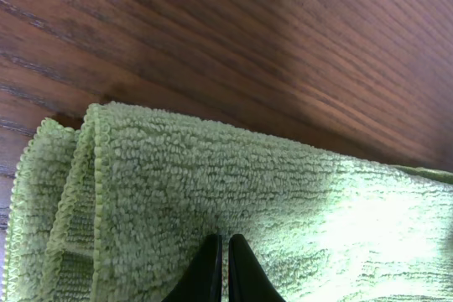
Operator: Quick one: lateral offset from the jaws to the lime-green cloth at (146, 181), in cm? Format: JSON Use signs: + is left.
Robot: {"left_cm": 2.2}
